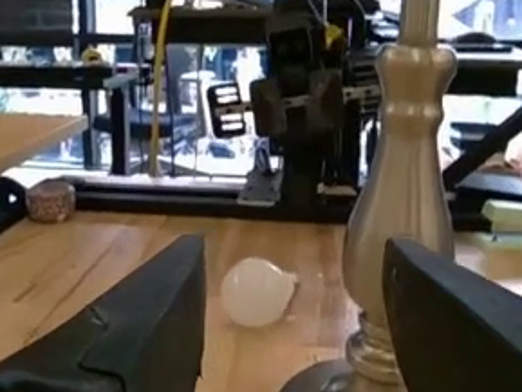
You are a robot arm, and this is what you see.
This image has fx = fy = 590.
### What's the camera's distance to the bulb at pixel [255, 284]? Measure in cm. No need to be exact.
51

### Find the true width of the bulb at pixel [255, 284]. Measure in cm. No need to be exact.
6

